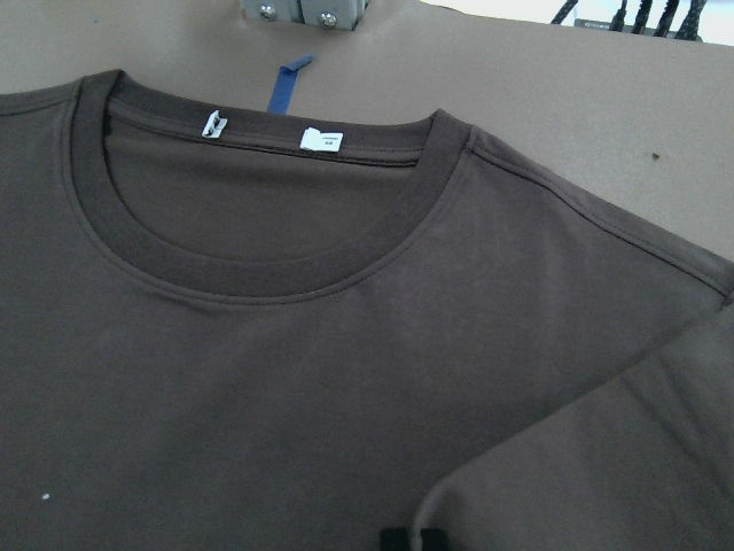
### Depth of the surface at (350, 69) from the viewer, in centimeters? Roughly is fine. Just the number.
28

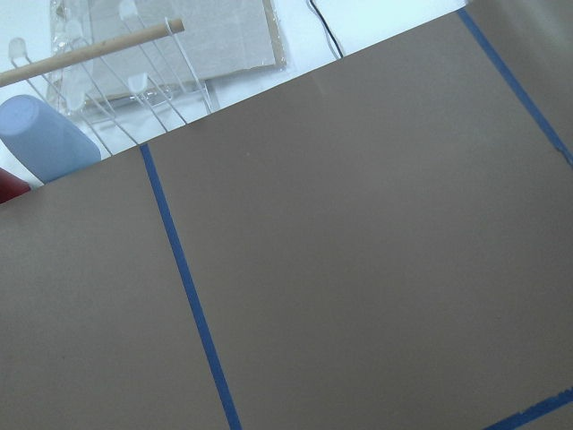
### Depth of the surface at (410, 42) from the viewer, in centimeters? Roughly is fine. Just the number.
49

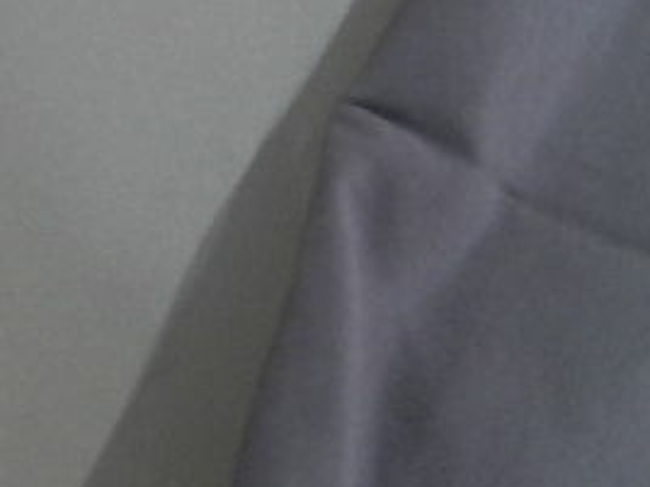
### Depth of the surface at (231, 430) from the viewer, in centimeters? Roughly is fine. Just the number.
18

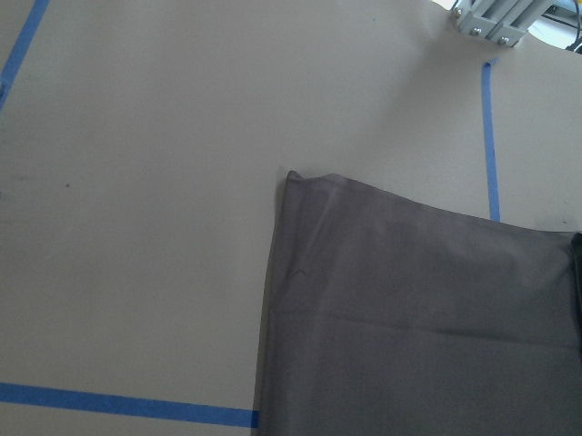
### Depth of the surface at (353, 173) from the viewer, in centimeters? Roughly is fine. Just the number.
35

